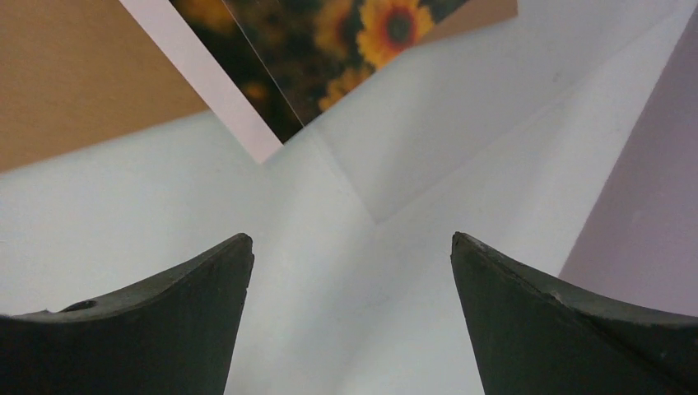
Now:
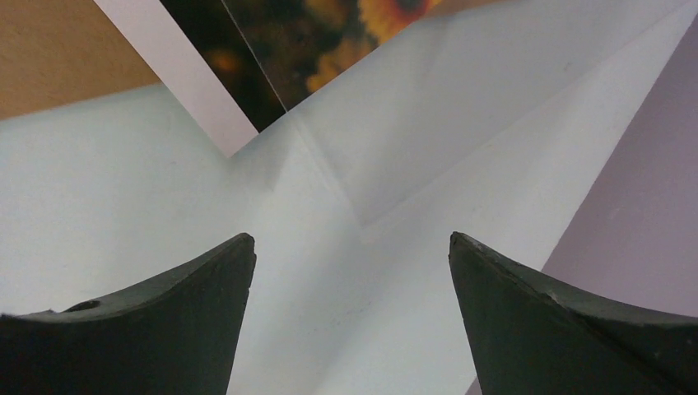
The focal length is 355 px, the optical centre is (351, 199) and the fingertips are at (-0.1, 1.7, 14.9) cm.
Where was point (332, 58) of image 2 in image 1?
[338, 84]
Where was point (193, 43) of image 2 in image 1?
[230, 76]
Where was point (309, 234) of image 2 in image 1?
[329, 229]
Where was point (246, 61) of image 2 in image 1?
[271, 90]
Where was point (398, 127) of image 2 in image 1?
[400, 137]
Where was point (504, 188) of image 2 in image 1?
[511, 189]
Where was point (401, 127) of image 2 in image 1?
[403, 136]
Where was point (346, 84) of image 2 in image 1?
[352, 103]
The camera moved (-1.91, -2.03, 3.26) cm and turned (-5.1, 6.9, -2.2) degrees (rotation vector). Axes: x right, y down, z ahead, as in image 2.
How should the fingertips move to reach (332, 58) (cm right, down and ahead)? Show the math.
Same point in image 1: (338, 84)
Lens distortion: small
Without the rotation = (338, 84) rotated by (5.1, -6.9, 2.2) degrees = (299, 45)
Shift in x = 299 - 332 = -33 px
Pixels from centre = 299 - 351 = -52 px
Depth = (focal length * move right - pixels from centre * move ahead) / shift = (355 * (-1.91) - (-52) * 3.26) / (-33) = (-678.05 - (-169.52)) / (-33) = -508.53 / (-33) = 15.4 cm
Right of the camera = (x - centre x) * depth / focal length = (332 - 351) * 15.4 / 355 = -0.8 cm
Down from the camera = (y - centre y) * depth / focal length = (58 - 199) * 15.4 / 355 = -6.1 cm
Offset = (right, down, depth) - fingertips = (-0.8, -6.1, 15.4) - (-0.1, 1.7, 14.9) = (-0.7, -7.8, 0.5) cm
Between the fingers? no
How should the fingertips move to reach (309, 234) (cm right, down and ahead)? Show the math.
Same point in image 1: (329, 229)
Lens distortion: small
Without the rotation = (329, 229) rotated by (5.1, -6.9, 2.2) degrees = (285, 196)
Shift in y = 196 - 234 = -38 px
Pixels from centre = 196 - 199 = -3 px
Depth = (focal length * move down - pixels from centre * move ahead) / shift = (355 * (-2.03) - (-3) * 3.26) / (-38) = (-720.65 - (-9.78)) / (-38) = -710.87 / (-38) = 18.7 cm
Right of the camera = (x - centre x) * depth / focal length = (309 - 351) * 18.7 / 355 = -2.2 cm
Down from the camera = (y - centre y) * depth / focal length = (234 - 199) * 18.7 / 355 = 1.8 cm
Offset = (right, down, depth) - fingertips = (-2.2, 1.8, 18.7) - (-0.1, 1.7, 14.9) = (-2.1, 0.1, 3.8) cm
Between the fingers? no
